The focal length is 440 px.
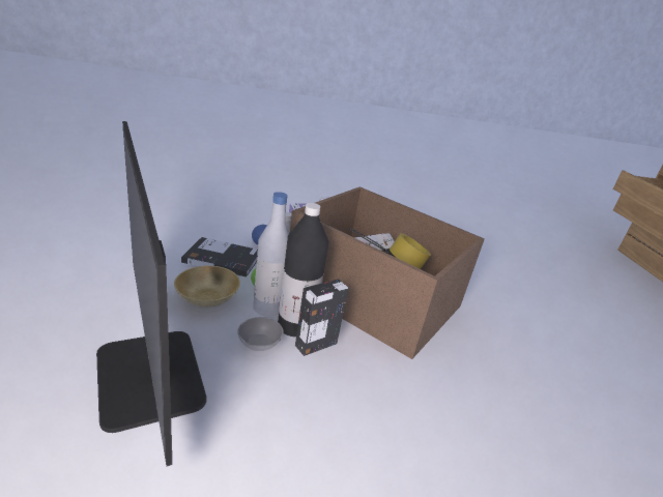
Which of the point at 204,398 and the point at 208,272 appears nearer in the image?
the point at 204,398

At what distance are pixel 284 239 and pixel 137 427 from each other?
445 millimetres

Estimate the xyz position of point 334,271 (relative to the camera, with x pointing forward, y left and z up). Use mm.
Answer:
(1060, -7, -57)

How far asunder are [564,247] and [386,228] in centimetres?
87.9

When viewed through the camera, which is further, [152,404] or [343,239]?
[343,239]

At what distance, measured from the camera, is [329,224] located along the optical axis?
4.036ft

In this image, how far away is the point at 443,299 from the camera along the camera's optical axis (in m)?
1.013

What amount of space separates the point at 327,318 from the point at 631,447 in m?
0.680

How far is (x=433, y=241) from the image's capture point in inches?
47.06

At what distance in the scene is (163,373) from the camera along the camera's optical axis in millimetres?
530

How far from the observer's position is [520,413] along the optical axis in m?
0.896

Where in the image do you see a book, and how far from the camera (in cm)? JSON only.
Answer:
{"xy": [222, 256], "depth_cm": 123.2}

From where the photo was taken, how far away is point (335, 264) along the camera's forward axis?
105.1 cm

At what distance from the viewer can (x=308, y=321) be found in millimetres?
916

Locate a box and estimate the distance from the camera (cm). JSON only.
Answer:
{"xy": [320, 316], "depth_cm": 92.5}

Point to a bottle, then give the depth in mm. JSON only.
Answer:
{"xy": [301, 266], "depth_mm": 919}

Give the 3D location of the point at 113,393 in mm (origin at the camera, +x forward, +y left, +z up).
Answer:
(801, 382, -257)

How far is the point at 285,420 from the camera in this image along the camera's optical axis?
2.650ft

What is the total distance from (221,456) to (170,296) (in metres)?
0.458

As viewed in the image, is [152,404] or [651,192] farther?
[651,192]
